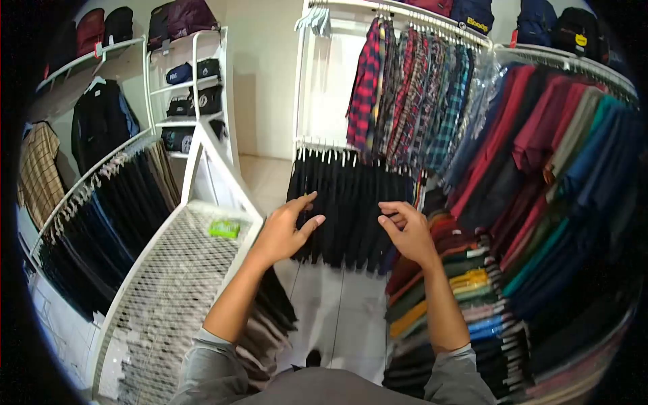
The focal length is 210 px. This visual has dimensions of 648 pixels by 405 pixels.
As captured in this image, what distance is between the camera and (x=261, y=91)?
2334 millimetres

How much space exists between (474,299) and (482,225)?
31.6 cm

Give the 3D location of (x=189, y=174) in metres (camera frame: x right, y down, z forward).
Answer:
(-0.508, -0.094, 0.586)

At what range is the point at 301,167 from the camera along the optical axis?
130.0cm

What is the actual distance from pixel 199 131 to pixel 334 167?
89.6cm

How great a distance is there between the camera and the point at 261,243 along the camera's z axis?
13.39 inches

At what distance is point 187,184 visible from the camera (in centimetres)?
61.2

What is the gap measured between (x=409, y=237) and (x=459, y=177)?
2.010ft

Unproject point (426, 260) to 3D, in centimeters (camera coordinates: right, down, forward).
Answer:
(16.5, 10.8, 34.3)

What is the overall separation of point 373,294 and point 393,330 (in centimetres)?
41.1

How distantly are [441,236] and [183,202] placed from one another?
1287 mm

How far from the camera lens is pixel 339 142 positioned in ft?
4.325

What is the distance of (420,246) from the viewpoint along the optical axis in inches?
13.83

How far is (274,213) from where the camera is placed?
0.367m

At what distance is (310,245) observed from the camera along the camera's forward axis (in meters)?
1.526

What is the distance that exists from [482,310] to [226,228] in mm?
997

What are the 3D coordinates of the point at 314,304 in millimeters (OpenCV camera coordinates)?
(-169, 825, 1509)

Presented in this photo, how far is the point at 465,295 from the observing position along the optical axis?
68.1cm
